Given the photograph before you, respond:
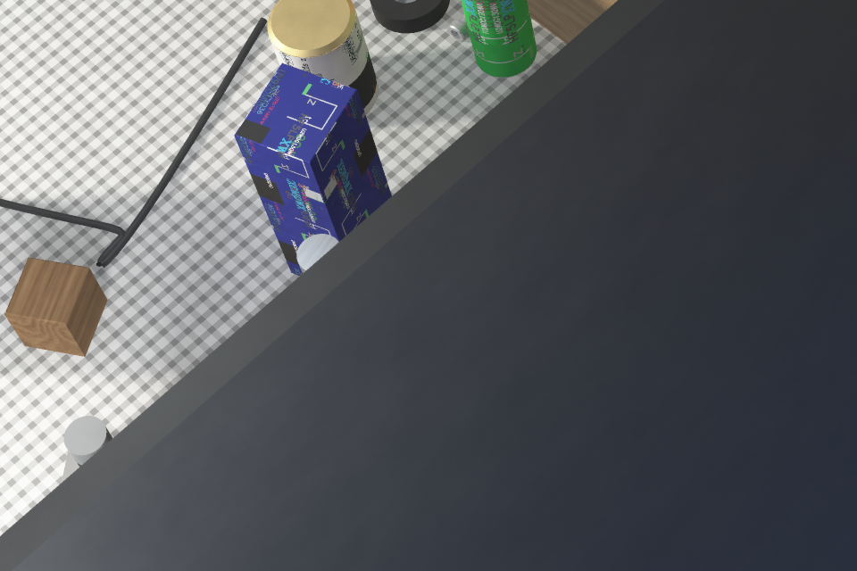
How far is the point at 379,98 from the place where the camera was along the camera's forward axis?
6.230 ft

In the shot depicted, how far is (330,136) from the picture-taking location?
1644 mm

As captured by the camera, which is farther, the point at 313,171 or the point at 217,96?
the point at 217,96

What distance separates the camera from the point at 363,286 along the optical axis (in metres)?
1.20

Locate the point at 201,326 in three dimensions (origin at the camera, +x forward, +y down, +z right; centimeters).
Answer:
(181.0, 3.4, -18.5)

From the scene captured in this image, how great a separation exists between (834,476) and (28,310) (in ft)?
2.34

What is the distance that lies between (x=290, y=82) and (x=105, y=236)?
286 mm

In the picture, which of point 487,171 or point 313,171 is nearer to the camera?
point 487,171

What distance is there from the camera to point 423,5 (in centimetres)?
191.8

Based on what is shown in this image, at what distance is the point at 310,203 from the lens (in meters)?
1.69

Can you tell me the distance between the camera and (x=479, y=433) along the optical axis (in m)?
1.40

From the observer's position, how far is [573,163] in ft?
4.19

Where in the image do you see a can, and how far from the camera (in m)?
(324, 43), 1.799 m

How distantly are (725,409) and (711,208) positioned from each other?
0.27 meters

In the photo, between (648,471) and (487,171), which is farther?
(648,471)

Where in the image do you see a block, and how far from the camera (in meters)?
(56, 306), 1.777 meters

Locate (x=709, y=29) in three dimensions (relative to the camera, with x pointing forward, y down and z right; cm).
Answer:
(129.5, -14.9, 16.4)

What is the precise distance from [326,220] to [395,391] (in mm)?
428

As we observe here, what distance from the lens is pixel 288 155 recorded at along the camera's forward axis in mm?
1636
